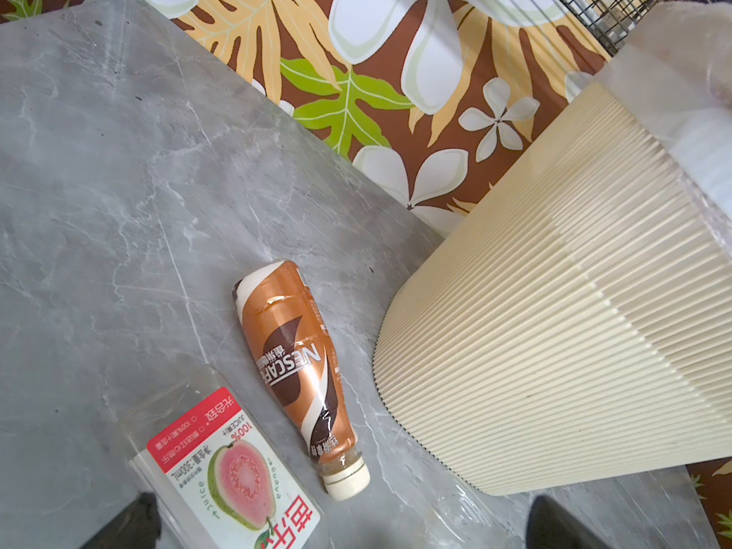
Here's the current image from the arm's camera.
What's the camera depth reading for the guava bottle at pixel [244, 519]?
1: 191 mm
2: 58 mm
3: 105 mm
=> 1
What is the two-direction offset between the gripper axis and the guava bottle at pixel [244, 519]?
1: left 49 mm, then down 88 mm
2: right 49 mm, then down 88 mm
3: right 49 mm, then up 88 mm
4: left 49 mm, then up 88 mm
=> 1
